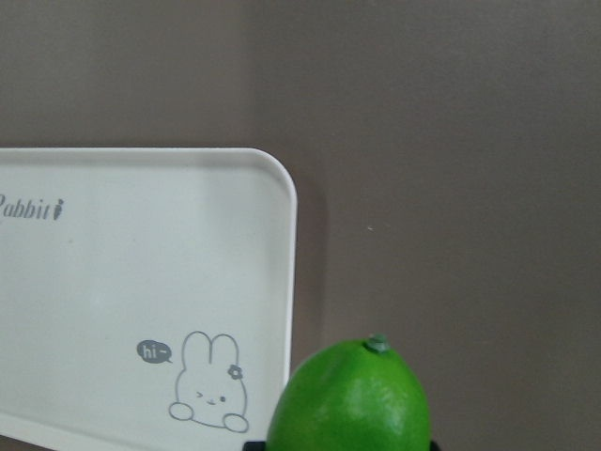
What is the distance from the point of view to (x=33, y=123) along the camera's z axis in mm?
343

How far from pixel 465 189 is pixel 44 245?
30.9 centimetres

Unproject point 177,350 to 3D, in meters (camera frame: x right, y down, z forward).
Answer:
(-0.086, 0.088, 0.301)

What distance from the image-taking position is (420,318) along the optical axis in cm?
25.4

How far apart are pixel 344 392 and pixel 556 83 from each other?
20.6cm

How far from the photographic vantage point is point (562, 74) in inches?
9.19

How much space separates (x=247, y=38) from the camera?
0.950ft

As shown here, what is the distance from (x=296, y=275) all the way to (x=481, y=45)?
0.173 m

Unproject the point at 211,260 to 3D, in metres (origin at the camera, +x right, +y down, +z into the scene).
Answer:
(-0.061, 0.025, 0.294)

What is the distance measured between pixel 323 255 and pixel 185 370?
0.127m

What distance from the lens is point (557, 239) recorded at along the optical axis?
0.766 feet

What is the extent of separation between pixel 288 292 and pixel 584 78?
0.670 feet

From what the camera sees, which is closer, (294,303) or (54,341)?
(294,303)

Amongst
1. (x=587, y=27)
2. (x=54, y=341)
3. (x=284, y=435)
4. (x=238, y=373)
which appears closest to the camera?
(x=284, y=435)

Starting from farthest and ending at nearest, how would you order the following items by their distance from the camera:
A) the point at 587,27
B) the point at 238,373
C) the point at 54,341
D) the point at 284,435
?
the point at 54,341
the point at 238,373
the point at 587,27
the point at 284,435

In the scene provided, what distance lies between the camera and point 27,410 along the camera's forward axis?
340 mm

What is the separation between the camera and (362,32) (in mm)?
266

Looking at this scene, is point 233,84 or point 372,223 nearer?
point 372,223

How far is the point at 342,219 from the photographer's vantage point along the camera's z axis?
0.269 m

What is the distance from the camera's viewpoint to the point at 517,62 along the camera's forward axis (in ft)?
0.788

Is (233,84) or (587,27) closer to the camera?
(587,27)

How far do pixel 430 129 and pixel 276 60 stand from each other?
0.358ft

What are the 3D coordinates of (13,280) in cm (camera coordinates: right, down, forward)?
(-23.1, 4.5, 34.6)
